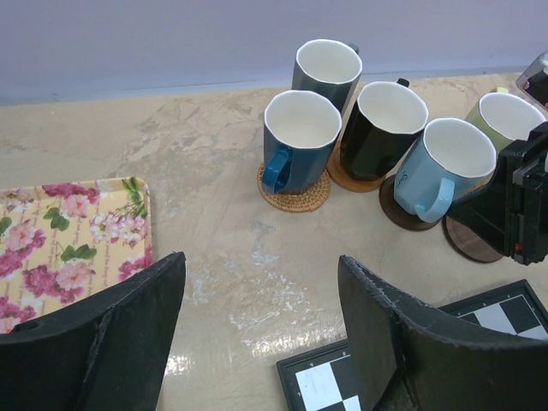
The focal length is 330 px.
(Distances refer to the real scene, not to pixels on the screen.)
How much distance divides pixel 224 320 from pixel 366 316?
28.5cm

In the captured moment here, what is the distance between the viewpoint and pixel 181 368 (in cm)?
33.3

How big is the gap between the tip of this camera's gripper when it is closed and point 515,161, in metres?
0.209

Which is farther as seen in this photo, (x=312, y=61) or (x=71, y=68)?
(x=71, y=68)

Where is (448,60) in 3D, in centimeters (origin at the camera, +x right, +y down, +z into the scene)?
(31.9, -27.9, 62.4)

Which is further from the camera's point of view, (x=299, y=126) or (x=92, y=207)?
(x=92, y=207)

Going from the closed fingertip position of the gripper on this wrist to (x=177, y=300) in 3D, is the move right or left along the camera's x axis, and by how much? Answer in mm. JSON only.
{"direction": "left", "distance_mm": 33}

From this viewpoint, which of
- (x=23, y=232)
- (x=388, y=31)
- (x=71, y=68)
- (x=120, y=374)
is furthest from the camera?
(x=388, y=31)

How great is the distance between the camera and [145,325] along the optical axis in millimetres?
102

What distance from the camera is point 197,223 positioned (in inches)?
16.18

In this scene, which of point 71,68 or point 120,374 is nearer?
point 120,374

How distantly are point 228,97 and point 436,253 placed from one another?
0.377m

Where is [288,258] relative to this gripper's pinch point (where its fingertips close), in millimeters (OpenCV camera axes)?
(19, 36, 254)

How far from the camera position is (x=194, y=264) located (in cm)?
38.6

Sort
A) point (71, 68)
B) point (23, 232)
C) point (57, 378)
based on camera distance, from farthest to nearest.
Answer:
point (71, 68) → point (23, 232) → point (57, 378)

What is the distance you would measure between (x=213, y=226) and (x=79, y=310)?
0.329 m

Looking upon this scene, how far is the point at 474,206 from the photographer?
30.6 centimetres

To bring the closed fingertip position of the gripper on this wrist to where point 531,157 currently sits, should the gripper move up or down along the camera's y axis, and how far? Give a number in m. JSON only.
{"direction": "up", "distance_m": 0.061}

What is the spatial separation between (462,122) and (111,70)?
1.606 feet

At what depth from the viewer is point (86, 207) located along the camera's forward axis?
0.401 metres

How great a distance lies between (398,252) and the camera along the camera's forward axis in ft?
1.383

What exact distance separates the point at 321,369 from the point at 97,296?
28.5 centimetres

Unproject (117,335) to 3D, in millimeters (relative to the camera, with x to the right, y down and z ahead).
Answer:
(-41, 33, 85)

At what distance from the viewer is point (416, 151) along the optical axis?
0.371m

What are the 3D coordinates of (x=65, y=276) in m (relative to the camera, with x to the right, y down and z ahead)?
(-0.232, 0.074, 0.359)

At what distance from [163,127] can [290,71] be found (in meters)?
0.236

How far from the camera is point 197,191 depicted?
0.433 metres
